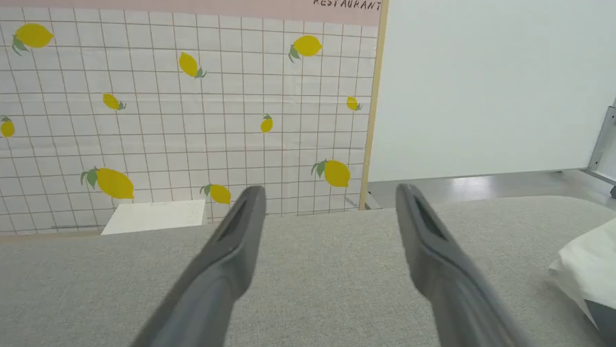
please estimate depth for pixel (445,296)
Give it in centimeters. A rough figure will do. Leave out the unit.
9
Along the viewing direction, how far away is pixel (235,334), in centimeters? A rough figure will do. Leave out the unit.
29
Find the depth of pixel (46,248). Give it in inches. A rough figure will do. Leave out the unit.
16
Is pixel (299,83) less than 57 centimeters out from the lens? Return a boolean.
false
